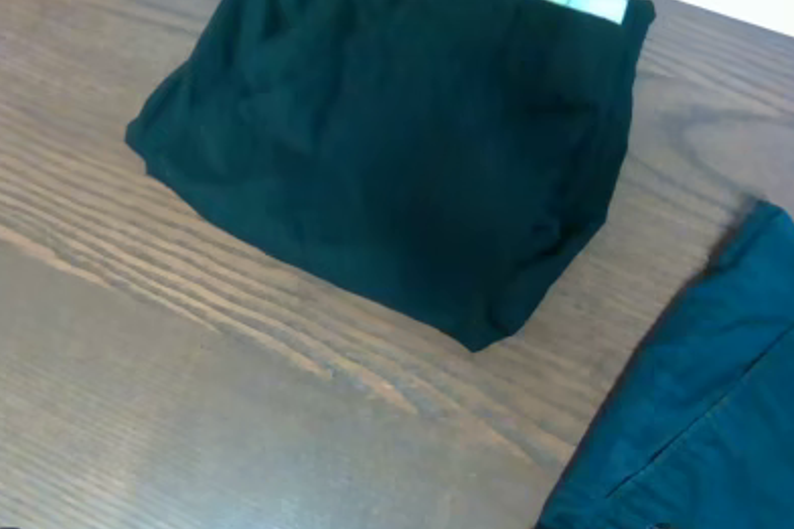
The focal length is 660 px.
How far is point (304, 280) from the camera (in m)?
0.433
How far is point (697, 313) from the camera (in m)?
0.417
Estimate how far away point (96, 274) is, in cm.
44.0
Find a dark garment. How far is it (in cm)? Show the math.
Location: (381, 126)
Edges: (215, 14), (608, 198)
Size in the image = √((608 − 215)² + (198 − 14)²) = 434 px
Real size ≈ 28.1 cm
Distance = focal length × real size ÷ size in the image = 660 × 28.1 ÷ 434 = 42.7 cm
